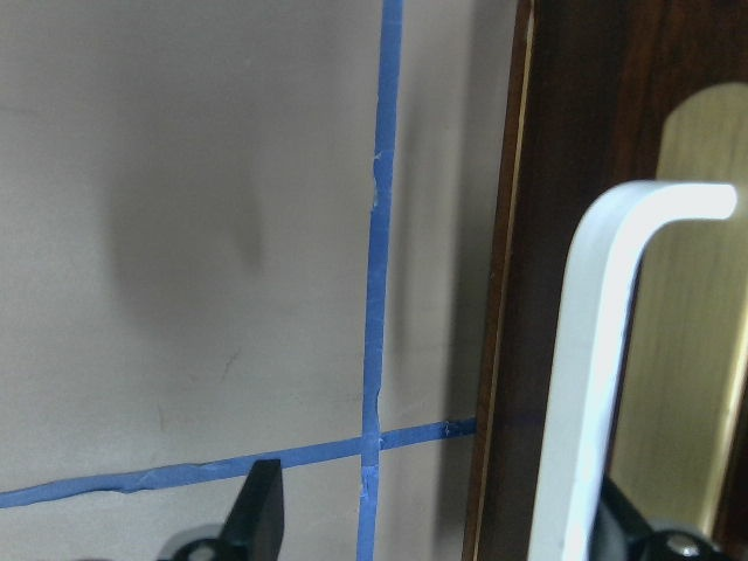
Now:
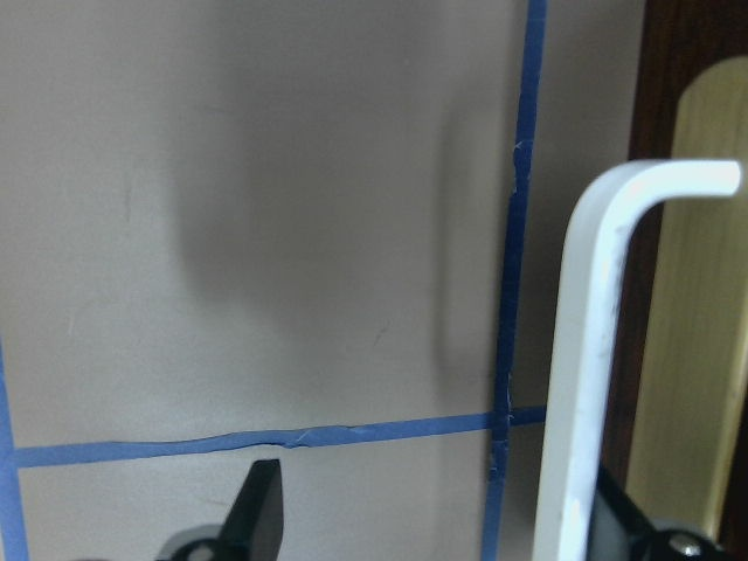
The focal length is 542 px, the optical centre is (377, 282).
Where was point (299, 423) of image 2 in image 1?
[139, 464]
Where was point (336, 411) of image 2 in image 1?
[182, 449]
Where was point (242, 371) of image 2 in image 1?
[65, 410]
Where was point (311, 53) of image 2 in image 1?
[134, 47]
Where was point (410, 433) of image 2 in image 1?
hidden
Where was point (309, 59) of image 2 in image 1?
[131, 53]
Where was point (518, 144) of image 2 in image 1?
[377, 154]
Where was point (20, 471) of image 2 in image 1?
out of view
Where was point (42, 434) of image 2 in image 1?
out of view
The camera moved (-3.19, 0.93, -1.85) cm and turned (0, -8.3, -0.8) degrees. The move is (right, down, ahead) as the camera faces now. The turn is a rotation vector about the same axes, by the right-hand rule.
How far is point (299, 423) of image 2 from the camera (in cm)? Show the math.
Same point in image 1: (139, 464)
Lens distortion: small
With the camera's turn undone = (139, 464) rotated by (0, 8.3, 0.8) degrees = (225, 452)
Parallax in x = 225 - 299 = -74 px
Pixels from centre = 225 - 377 = -152 px
Depth = (focal length · move right - pixels from centre · move ahead) / parallax = (542 · (-3.19) - (-152) · (-1.85)) / (-74) = (-1728.98 - 281.2) / (-74) = -2010.18 / (-74) = 27.2 cm
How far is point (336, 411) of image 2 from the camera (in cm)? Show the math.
Same point in image 1: (182, 449)
Lens distortion: small
With the camera's turn undone = (182, 449) rotated by (0, 8.3, 0.8) degrees = (265, 440)
Parallax in x = 265 - 336 = -71 px
Pixels from centre = 265 - 377 = -112 px
Depth = (focal length · move right - pixels from centre · move ahead) / parallax = (542 · (-3.19) - (-112) · (-1.85)) / (-71) = (-1728.98 - 207.2) / (-71) = -1936.18 / (-71) = 27.3 cm
